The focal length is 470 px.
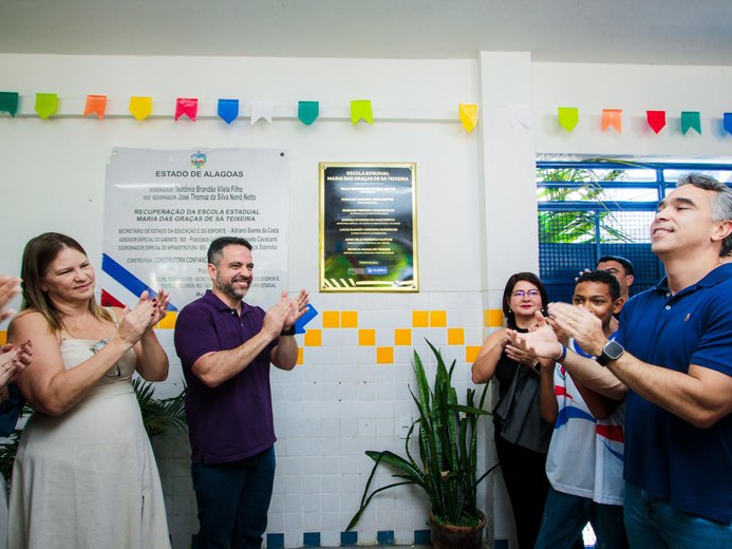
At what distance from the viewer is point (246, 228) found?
318cm

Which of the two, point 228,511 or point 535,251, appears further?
point 535,251

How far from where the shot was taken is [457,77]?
3.34 metres

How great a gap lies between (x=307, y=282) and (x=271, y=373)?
0.65 meters

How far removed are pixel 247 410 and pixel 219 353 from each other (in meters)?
0.32

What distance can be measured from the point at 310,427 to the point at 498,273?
1608mm

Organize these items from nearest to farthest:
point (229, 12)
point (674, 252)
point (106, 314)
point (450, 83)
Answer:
1. point (674, 252)
2. point (106, 314)
3. point (229, 12)
4. point (450, 83)

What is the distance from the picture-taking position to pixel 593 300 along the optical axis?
2.05 m

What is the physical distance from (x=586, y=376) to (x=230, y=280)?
1.58m

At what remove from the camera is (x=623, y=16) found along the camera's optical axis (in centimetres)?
286

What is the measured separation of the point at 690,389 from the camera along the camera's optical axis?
4.14ft

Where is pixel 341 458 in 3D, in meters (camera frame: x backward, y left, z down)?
(-3.10, 0.16, 1.22)

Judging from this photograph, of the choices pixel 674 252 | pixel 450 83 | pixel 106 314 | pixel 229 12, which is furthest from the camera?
pixel 450 83

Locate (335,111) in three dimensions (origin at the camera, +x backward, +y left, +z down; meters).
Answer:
(-3.26, 0.21, -1.13)

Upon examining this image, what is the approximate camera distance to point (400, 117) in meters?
3.27

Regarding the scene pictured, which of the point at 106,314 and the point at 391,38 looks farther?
the point at 391,38

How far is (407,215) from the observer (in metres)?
3.24

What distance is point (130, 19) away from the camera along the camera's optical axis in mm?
2858

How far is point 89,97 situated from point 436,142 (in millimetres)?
2361

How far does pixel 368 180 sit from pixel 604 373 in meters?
2.05

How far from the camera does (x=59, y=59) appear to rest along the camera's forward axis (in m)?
3.22

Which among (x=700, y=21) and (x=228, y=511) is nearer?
(x=228, y=511)

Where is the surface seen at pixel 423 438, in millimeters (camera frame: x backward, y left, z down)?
(-2891, -351, 1012)
